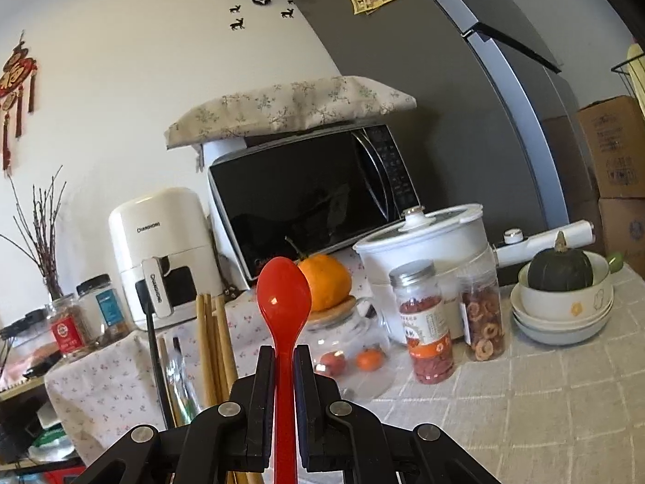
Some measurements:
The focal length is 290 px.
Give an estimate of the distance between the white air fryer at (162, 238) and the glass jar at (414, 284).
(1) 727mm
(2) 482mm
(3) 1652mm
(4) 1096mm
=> (2)
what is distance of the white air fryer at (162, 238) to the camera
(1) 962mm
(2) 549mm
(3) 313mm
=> (2)
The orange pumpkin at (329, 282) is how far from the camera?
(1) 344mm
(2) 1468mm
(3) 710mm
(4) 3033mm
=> (1)
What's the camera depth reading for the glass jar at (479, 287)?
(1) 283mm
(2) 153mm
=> (1)
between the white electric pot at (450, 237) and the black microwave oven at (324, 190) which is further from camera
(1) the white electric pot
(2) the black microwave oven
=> (2)
